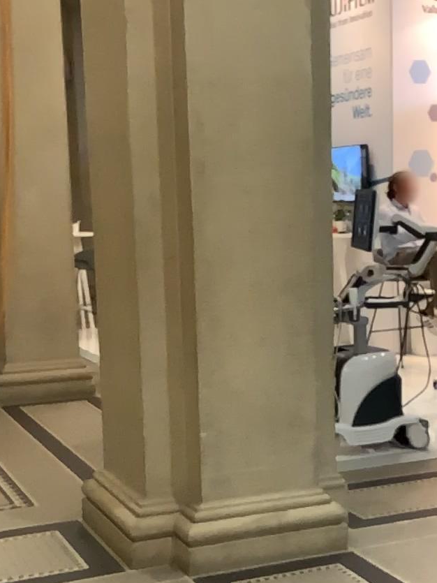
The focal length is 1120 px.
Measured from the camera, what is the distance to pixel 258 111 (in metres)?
4.51

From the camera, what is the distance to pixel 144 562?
457 centimetres

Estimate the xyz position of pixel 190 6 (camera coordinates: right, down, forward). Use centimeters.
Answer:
(-10, -108, 438)

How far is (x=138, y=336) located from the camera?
4.79 m

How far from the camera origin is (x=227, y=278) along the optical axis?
4.53m

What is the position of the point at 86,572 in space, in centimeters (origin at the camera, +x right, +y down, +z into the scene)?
(-53, 113, 450)

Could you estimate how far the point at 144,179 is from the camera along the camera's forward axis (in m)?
4.57

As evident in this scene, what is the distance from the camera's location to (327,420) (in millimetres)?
4768

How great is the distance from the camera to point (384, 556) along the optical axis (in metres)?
4.51

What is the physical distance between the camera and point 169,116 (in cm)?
442

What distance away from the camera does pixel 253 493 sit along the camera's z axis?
184 inches

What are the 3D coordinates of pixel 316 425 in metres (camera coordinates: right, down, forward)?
(0.42, 0.57, 4.73)
